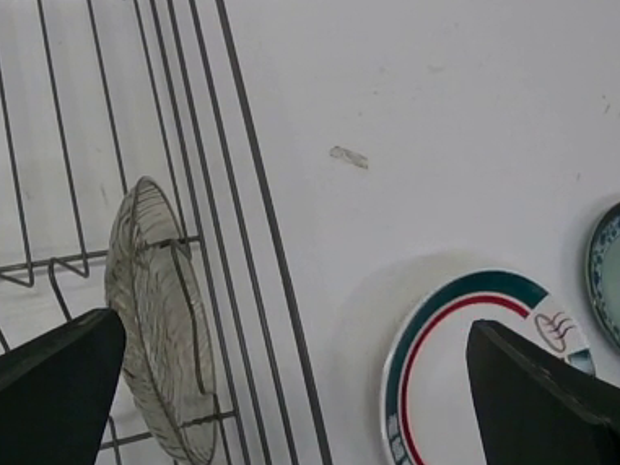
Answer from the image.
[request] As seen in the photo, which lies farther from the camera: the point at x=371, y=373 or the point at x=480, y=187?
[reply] The point at x=480, y=187.
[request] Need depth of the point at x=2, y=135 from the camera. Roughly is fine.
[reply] 402 millimeters.
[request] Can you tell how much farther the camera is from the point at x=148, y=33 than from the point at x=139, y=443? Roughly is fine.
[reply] 79 millimeters.
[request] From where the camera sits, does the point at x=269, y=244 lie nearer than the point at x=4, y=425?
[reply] No.
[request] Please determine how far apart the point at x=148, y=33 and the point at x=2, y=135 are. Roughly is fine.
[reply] 123 millimeters.
